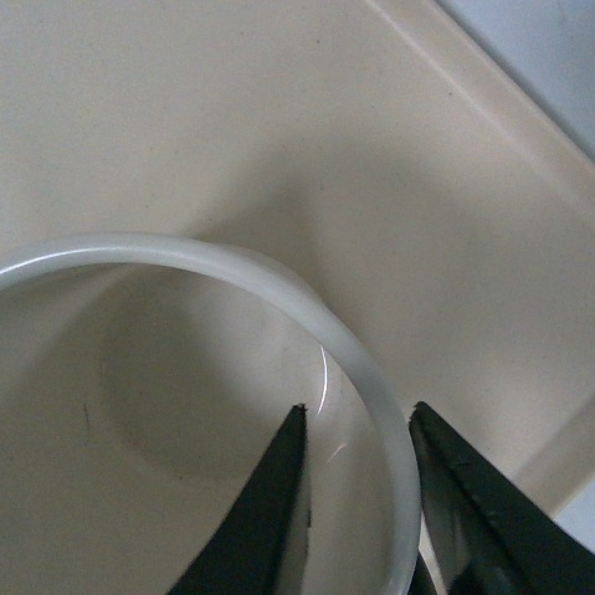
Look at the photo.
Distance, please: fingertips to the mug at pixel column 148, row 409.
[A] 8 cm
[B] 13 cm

A

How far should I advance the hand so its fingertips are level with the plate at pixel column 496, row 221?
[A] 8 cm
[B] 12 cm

A

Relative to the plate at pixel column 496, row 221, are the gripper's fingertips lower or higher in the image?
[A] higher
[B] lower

B

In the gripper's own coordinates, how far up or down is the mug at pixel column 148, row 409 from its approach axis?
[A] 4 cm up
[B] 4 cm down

B

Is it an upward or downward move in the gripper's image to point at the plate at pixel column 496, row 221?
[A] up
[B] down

A

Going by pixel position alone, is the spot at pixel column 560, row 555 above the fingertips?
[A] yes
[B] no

B

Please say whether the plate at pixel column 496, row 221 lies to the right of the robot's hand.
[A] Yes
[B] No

A

